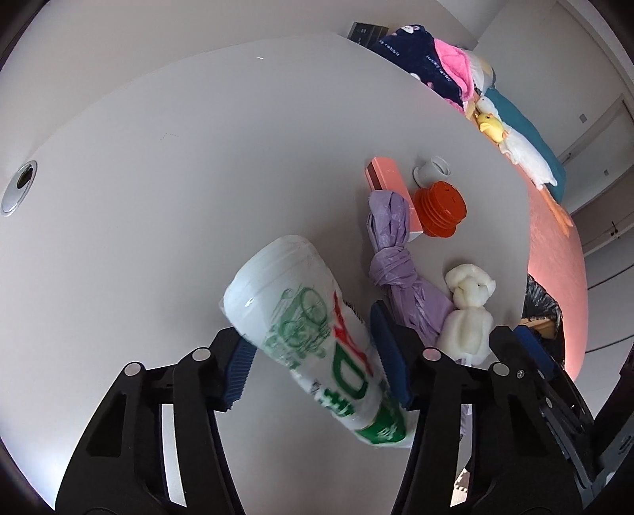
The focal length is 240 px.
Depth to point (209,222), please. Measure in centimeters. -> About 13.8 centimeters
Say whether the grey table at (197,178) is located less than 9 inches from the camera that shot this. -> Yes
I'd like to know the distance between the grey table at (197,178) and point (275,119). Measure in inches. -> About 3.6 inches
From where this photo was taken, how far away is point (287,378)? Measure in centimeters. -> About 11.7 centimeters
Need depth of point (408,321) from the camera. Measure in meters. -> About 0.134 meters
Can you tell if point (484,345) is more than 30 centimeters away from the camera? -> No
